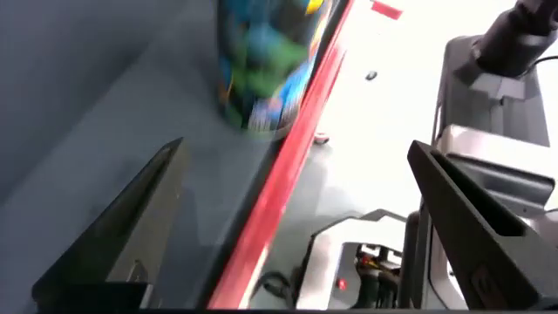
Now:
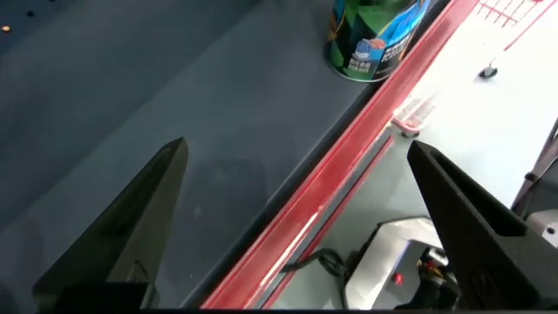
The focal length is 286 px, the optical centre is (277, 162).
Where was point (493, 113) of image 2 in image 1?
[383, 110]
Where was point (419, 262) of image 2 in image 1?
[356, 260]
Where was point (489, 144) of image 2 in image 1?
[386, 137]
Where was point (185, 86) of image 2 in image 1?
[55, 179]
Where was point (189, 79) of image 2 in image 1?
[60, 169]
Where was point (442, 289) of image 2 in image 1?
[380, 280]
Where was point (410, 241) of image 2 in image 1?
[344, 244]
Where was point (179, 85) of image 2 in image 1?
[46, 178]
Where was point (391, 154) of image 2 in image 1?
[309, 164]
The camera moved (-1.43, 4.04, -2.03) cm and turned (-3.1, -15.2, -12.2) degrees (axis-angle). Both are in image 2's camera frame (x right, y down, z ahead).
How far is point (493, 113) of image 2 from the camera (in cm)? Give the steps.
In image 1: (383, 110)
Lens distortion: small
Corrected for the turn = (383, 110) rotated by (3.1, 15.2, 12.2) degrees = (495, 121)
Shift in y = 121 - 113 = 8 px, too small to triangulate
Estimated depth ≈ 129.8 cm
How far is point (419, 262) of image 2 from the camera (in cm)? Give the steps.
In image 1: (356, 260)
Lens distortion: small
Corrected for the turn = (356, 260) rotated by (3.1, 15.2, 12.2) degrees = (419, 277)
Shift in y = 277 - 262 = 15 px
Pixels from centre = 277 - 162 = 115 px
Depth = (focal length · move down - pixels from centre · move ahead) / shift = (286 · 4.04 - 115 · (-2.03)) / 15 = (1155.44 - (-233.45)) / 15 = 1388.89 / 15 = 92.6 cm
